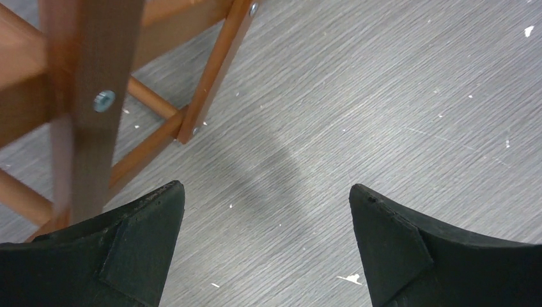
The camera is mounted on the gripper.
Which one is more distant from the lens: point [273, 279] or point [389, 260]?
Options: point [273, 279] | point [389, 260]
point [273, 279]
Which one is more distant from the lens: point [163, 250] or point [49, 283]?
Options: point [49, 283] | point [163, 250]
point [163, 250]
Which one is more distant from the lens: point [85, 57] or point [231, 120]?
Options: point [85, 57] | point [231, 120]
point [231, 120]
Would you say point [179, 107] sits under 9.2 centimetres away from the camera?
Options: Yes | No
No
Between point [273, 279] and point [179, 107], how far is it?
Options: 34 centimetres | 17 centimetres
17 centimetres
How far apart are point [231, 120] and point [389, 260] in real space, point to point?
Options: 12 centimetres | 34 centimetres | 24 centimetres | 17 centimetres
17 centimetres
